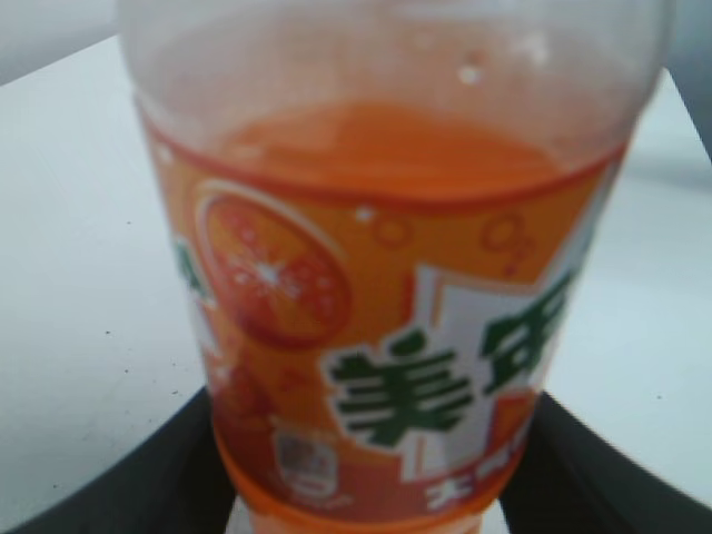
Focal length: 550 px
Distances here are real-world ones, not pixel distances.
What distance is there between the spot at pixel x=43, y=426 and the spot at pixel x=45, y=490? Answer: approx 2.7 cm
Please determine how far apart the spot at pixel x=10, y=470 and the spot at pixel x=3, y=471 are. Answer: I'd say 0.2 cm.
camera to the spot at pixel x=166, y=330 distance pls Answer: Its depth is about 24.4 cm.
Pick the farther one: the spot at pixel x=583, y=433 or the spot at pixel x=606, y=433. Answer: It would be the spot at pixel x=606, y=433.
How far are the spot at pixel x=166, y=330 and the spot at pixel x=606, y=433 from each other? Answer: Just about 18.7 cm.
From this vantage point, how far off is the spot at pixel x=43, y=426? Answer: Somewhere near 20.6 cm.
